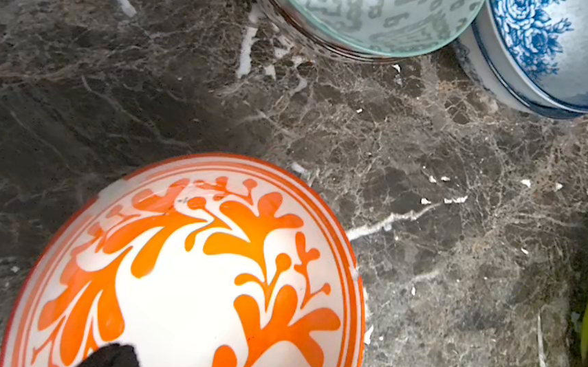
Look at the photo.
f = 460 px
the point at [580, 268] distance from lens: 298 millimeters
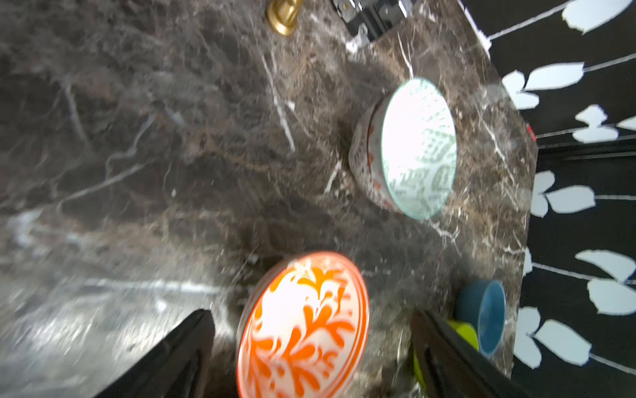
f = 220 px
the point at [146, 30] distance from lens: 155 millimeters
